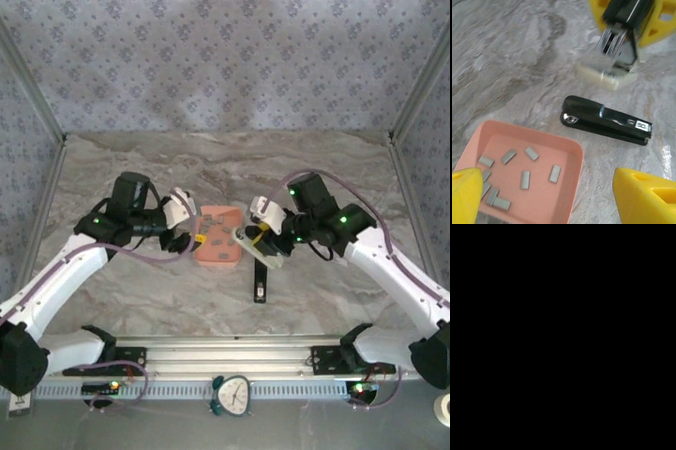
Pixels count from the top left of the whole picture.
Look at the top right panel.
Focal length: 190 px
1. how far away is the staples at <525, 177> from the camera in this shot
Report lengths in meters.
Approx. 0.304 meters.
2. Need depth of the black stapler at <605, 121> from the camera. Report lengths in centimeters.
Approx. 29.8 centimeters.
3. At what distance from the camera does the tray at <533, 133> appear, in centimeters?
Approx. 31.4 centimeters.
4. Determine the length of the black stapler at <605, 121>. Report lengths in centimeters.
Approx. 14.3 centimeters.
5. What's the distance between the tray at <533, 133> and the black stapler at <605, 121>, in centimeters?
Approx. 11.7 centimeters.
